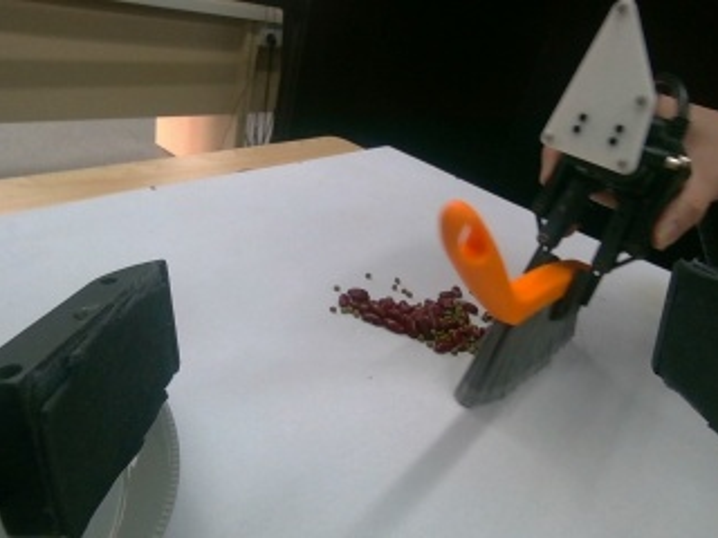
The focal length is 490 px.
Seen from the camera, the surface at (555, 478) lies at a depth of 27 centimetres.
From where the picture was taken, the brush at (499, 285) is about 25 centimetres away.
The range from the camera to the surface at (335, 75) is 139 centimetres.
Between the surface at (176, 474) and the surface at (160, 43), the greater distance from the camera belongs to the surface at (160, 43).
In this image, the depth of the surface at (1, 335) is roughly 26 centimetres.
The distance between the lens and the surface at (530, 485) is 26 centimetres.
